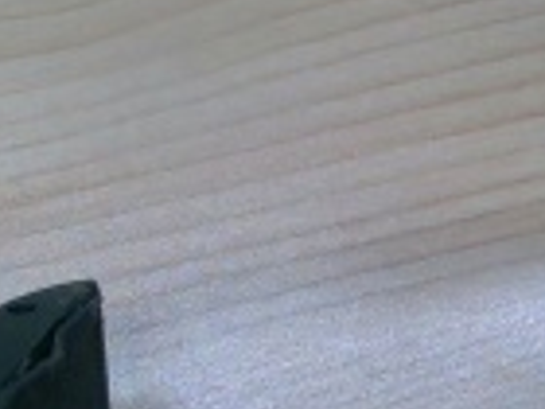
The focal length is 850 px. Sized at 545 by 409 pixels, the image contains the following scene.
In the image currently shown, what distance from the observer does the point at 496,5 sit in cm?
14.8

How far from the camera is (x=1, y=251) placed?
0.123 meters

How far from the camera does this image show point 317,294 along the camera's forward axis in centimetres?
11.8

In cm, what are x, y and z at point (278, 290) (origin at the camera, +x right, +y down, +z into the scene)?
(0.1, 1.2, 11.8)

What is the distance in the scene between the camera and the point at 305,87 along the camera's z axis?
139 mm

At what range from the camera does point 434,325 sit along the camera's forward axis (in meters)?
0.114

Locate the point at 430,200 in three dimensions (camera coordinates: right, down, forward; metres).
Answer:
(0.024, 0.000, 0.126)

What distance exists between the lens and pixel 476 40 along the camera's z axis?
14.3cm

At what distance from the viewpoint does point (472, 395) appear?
10.9cm

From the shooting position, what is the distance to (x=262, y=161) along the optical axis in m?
0.131

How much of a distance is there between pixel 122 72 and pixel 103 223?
0.029 m

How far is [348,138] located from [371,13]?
27 millimetres

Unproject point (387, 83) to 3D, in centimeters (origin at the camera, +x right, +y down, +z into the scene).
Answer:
(1.9, -1.9, 13.9)

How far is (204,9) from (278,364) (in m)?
0.067

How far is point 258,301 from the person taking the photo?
11.7cm

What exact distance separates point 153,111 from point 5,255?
0.033 m
